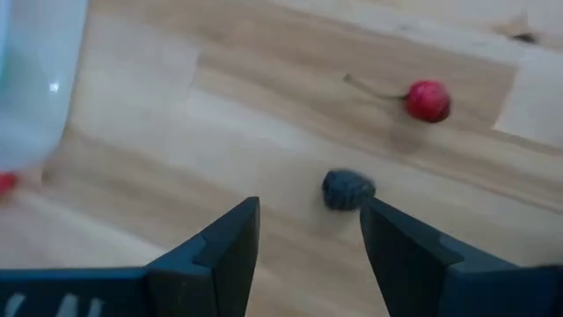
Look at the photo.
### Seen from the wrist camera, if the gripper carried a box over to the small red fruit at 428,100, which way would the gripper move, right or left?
right

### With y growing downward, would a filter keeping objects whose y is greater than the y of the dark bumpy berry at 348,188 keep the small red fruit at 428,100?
no

